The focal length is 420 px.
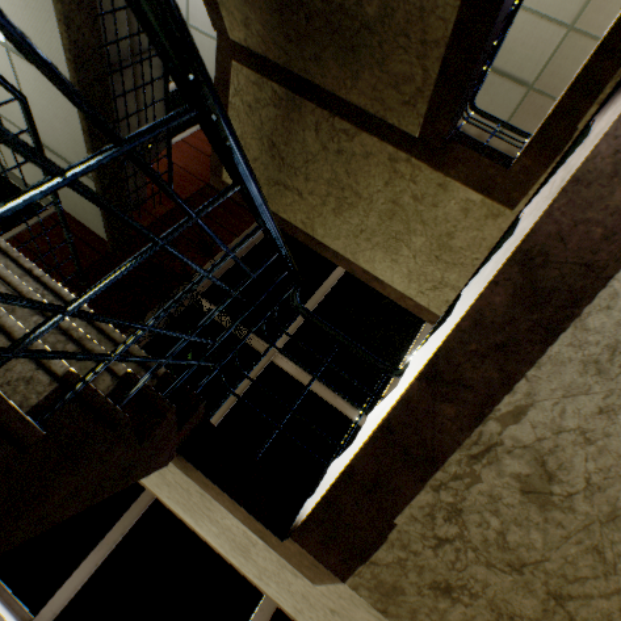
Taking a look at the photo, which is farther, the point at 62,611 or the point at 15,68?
the point at 15,68

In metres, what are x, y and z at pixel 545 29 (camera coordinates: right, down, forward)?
(3.87, -4.69, 7.17)

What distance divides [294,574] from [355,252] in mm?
3915

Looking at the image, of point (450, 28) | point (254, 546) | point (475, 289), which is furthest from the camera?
point (450, 28)

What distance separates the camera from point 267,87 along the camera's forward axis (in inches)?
176

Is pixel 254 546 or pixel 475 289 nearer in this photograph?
pixel 475 289

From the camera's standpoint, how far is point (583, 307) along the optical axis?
1.17m

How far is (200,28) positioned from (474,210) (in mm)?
5348

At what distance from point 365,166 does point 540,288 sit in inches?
143

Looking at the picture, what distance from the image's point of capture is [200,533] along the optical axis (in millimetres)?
3463

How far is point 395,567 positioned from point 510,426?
679 mm

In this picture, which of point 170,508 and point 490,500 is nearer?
point 490,500

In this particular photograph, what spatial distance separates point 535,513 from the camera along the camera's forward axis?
4.41 feet

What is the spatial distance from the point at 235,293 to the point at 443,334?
2.51 feet

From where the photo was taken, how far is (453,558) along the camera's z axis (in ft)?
4.81

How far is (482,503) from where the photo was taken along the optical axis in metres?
1.39

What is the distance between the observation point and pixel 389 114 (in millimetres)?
3885

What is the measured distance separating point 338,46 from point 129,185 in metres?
2.94

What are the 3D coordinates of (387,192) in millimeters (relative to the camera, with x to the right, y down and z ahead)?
(812, -1286, 4569)

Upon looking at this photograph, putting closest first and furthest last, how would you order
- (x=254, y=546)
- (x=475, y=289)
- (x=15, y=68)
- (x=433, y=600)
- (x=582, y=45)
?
(x=475, y=289) → (x=433, y=600) → (x=254, y=546) → (x=15, y=68) → (x=582, y=45)

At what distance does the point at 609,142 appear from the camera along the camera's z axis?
1064mm

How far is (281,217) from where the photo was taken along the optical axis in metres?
5.69

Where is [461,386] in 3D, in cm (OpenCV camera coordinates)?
(45, 23, 132)
